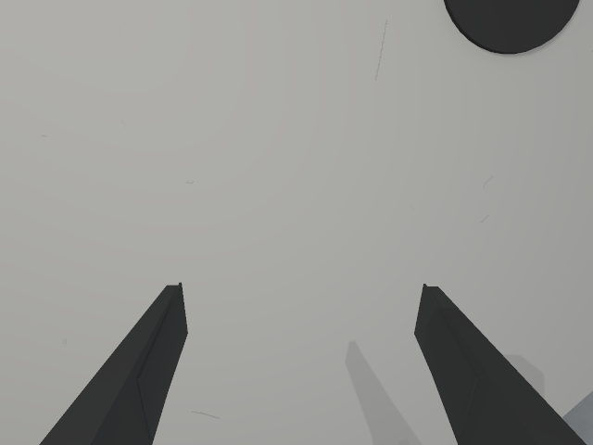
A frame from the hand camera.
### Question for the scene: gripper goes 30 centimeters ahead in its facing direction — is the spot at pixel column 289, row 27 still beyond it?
No

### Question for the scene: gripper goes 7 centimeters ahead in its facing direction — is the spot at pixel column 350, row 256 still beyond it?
Yes

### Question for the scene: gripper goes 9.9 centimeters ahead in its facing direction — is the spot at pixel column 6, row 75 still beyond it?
Yes

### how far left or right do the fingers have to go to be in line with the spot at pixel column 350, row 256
That's 4.1 centimeters right.

